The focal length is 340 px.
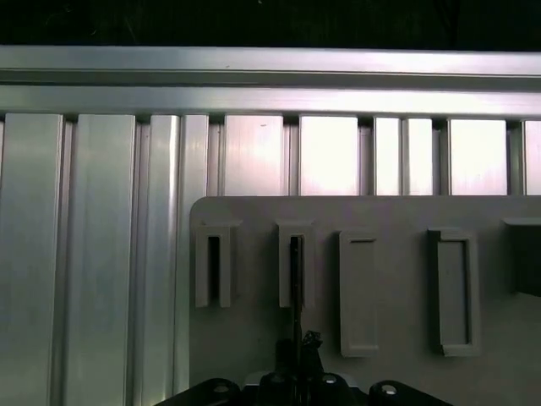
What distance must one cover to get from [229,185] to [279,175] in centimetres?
2.7

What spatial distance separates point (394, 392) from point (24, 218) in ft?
0.624

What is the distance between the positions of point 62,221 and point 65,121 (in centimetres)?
5.4

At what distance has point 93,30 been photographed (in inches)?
38.36

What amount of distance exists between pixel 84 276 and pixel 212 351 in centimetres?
7.7

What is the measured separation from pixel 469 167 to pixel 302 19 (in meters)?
0.966

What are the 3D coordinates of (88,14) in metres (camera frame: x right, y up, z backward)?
(-0.534, 0.569, -0.977)

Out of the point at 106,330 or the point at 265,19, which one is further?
the point at 265,19

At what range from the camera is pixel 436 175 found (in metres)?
0.177

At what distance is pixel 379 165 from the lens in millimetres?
177

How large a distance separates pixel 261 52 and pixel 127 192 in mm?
103

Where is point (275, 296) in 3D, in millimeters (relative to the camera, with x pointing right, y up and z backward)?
(3, -44, -167)

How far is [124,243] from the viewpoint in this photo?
0.572 feet

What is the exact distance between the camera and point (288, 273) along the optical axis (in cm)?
15.1

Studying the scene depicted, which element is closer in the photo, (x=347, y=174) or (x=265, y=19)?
(x=347, y=174)

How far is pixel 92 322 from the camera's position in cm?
17.3

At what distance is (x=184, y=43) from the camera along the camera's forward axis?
974 millimetres

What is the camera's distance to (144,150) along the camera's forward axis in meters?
0.178

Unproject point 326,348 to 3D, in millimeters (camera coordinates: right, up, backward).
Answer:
(29, -70, -166)

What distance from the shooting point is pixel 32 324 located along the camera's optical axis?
0.565 feet
